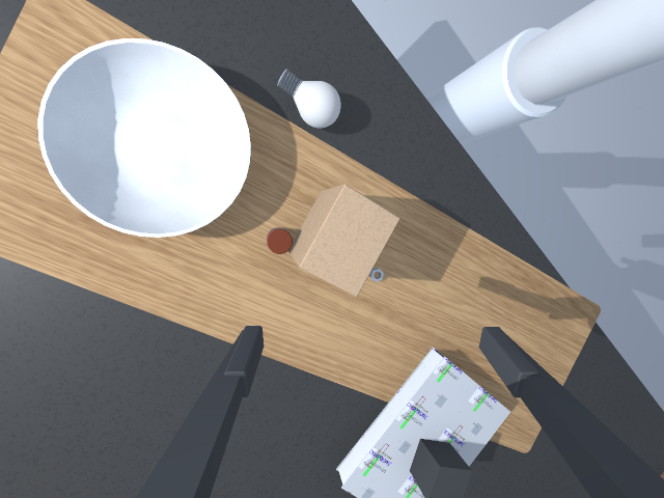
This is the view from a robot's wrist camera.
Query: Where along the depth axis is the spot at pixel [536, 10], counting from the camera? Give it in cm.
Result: 118.3 cm
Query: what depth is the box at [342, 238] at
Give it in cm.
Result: 22.5 cm
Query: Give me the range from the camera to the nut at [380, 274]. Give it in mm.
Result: 332 mm
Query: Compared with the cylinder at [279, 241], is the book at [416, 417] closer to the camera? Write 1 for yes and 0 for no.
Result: 0
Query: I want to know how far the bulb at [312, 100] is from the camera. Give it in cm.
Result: 26.4 cm
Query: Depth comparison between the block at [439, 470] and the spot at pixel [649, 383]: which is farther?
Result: the spot at pixel [649, 383]
